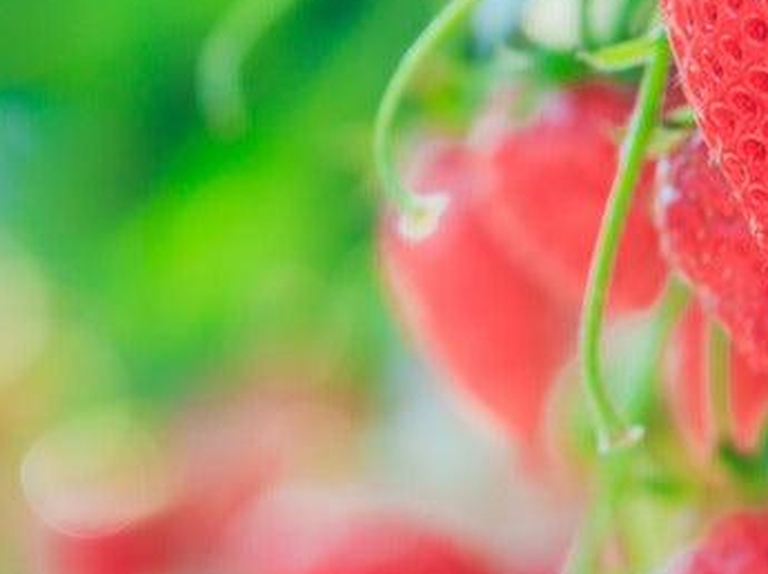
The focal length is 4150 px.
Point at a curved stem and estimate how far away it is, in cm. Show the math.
Position in the image: (613, 245)
Endpoints: (599, 450), (657, 36)
Size in the image = sqrt((657 - 599)**2 + (450 - 36)**2) = 418 px
Actual size ~ 4.0 cm
Depth = focal length * actual size / size in the image = 4150 * 4.0 / 418 = 39.7 cm
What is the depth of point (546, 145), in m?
0.48
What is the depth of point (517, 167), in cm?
48.7
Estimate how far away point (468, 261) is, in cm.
53.7
